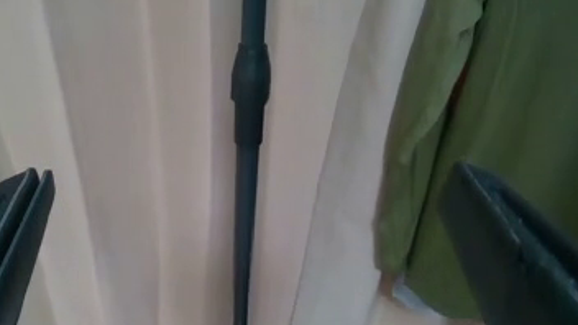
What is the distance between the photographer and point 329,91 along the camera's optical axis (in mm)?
697

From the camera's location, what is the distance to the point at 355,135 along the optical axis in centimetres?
75.9

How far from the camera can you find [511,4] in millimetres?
612

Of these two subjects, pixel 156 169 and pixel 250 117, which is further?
pixel 156 169

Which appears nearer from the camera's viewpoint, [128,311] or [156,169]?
[156,169]

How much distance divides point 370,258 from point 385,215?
0.103 m

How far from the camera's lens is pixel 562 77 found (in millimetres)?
635

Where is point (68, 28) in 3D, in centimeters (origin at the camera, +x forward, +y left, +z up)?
(59.7, 25.4, 15.5)

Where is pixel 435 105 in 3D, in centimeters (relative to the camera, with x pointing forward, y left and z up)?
(70.8, -17.7, 6.9)

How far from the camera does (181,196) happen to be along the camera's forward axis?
762 mm

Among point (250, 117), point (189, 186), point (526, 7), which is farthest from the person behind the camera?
point (189, 186)

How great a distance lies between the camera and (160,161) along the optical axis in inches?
28.40

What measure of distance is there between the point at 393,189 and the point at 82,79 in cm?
45.5

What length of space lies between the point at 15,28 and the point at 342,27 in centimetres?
37.6

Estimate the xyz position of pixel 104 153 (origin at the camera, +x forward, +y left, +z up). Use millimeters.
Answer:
(703, 251, 13)

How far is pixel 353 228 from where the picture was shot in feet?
2.820

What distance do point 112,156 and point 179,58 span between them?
174 mm

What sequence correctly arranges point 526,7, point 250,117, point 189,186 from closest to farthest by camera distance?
1. point 250,117
2. point 526,7
3. point 189,186

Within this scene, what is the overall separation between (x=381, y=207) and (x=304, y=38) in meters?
0.307

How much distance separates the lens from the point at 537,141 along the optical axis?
671 mm

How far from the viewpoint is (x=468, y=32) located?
2.126ft

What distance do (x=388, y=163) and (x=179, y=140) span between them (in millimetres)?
294
